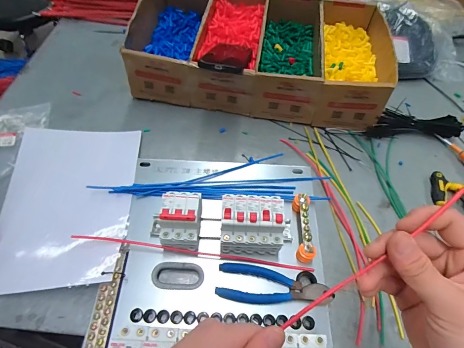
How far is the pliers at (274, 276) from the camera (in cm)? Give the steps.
Edges: (219, 270), (329, 288)
Physical size parallel to the image plane: about 15.6 cm
Apparent size = sqrt((329 - 219)^2 + (288 - 270)^2) = 111 px
Focal length: about 300 px
Depth = focal length * physical size / apparent size = 300 * 15.6 / 111 = 42.2 cm
